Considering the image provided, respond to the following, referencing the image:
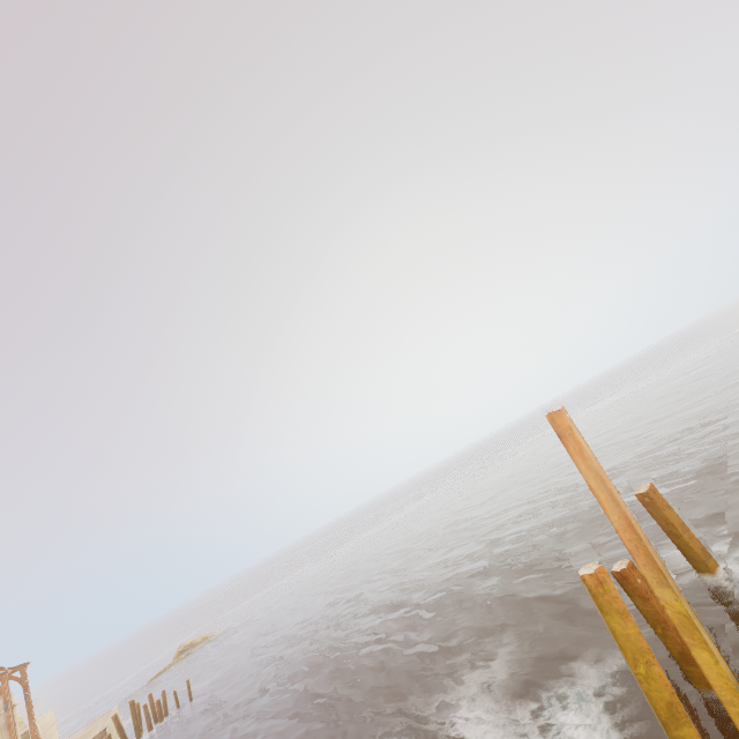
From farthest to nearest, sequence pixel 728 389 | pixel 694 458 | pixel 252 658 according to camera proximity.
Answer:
pixel 728 389 > pixel 252 658 > pixel 694 458

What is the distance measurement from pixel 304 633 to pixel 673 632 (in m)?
28.1

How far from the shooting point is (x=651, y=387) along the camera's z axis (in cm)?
6112

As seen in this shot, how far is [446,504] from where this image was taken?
5703cm

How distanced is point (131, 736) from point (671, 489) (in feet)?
124

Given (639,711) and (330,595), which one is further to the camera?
(330,595)

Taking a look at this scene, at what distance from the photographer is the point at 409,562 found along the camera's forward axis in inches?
1251

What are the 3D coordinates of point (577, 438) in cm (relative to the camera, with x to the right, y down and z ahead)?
(371, 122, 657)

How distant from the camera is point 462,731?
9266mm

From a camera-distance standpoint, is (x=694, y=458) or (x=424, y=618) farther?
(x=694, y=458)

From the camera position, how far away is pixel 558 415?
6.76m

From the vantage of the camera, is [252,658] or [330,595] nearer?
[252,658]

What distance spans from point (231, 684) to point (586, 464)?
30135 mm

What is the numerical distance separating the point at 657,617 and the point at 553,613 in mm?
7344

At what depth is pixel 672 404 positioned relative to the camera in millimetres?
37344

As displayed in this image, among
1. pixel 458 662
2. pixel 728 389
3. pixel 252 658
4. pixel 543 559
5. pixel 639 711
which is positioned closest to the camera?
pixel 639 711

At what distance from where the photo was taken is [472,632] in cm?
1445

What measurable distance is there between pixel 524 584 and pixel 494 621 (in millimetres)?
2567

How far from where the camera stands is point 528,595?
1495cm

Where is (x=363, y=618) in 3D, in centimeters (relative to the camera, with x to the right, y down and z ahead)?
(-41, 1592, 2364)

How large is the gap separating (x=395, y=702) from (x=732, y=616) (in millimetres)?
10252

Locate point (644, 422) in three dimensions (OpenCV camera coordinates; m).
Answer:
(27.09, 5.17, 36.34)

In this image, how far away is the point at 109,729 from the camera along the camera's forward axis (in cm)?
2072
